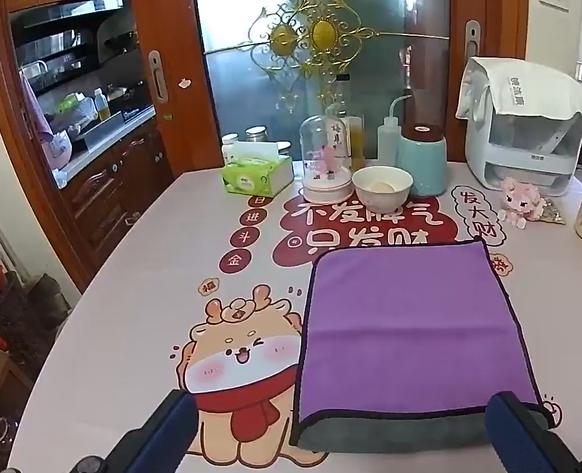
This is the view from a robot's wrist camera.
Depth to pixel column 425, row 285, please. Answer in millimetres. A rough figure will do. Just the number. 462
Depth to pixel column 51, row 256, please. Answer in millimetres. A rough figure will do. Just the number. 1265
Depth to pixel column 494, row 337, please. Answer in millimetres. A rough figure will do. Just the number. 369
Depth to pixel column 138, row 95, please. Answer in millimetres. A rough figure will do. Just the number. 1942
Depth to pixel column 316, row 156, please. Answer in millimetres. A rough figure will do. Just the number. 671
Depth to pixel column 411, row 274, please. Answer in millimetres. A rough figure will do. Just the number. 486
